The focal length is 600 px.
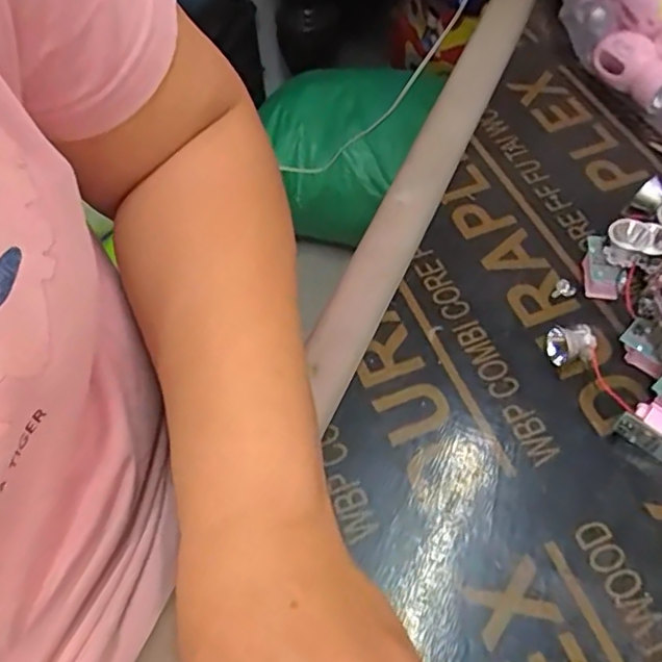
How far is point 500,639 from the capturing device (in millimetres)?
263

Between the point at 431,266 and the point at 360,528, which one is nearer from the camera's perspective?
the point at 360,528

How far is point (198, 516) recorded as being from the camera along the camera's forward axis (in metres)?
0.242

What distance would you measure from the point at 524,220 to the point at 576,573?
21.1 cm

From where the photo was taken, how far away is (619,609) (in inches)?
10.47

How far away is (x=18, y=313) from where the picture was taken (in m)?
0.185

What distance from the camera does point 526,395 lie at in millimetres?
322

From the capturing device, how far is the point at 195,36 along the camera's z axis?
300 mm

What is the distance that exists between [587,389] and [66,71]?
28.3cm

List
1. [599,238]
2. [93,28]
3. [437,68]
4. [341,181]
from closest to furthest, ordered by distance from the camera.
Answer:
[93,28] → [599,238] → [341,181] → [437,68]

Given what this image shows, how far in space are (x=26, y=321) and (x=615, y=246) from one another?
297 mm

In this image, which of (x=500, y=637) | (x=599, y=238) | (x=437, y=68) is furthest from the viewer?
(x=437, y=68)

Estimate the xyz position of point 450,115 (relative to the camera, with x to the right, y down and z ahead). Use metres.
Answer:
(0.083, -0.151, 0.423)

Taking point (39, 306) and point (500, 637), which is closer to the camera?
point (39, 306)

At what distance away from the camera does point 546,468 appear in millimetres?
301

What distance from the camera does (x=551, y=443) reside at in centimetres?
30.7

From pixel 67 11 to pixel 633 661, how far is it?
341mm

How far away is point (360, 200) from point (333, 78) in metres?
0.282

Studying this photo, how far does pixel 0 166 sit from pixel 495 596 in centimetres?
25.8

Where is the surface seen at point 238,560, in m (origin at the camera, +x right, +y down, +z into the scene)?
(-0.034, 0.085, 0.223)

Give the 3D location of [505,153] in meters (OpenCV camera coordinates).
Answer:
(0.119, -0.122, 0.414)

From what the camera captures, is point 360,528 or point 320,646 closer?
point 320,646

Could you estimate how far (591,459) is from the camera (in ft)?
0.993
